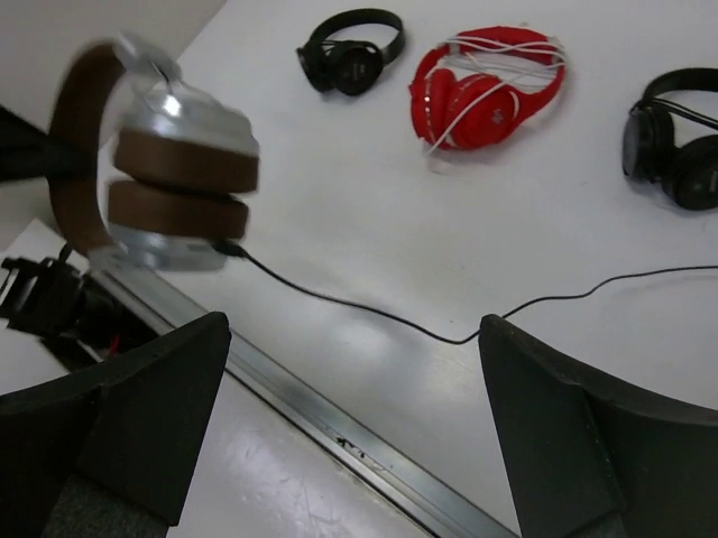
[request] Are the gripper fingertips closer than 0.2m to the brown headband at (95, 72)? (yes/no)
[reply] No.
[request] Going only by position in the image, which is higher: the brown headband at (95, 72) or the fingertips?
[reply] The brown headband at (95, 72).
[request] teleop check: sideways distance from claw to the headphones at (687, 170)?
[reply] 0.293m right.
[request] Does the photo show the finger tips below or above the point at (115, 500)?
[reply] Above.
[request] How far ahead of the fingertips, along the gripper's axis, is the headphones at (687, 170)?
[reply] Approx. 0.241m.
